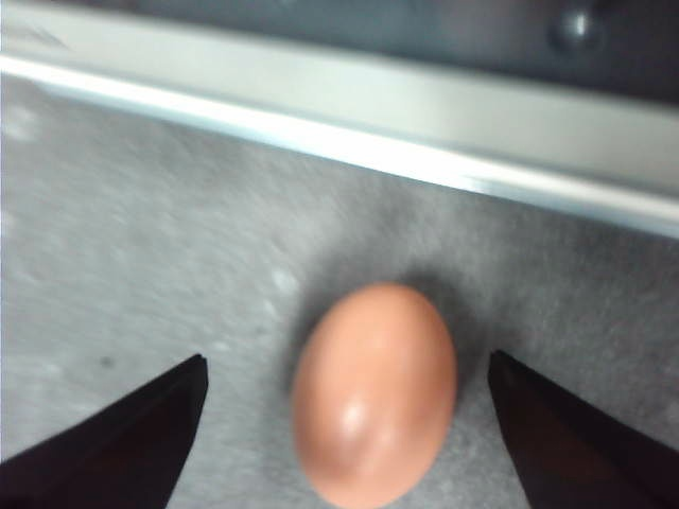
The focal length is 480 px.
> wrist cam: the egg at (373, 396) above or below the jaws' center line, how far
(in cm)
0.5 cm down relative to the gripper axis.
